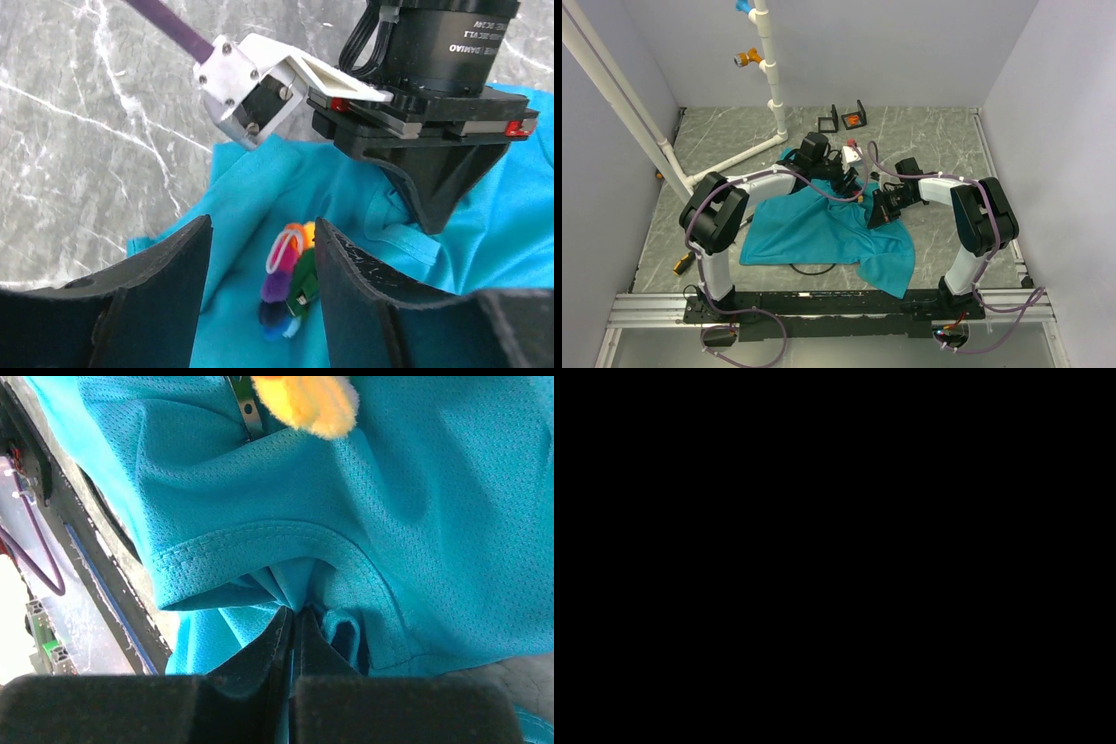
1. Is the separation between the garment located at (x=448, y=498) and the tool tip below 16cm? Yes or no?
Yes
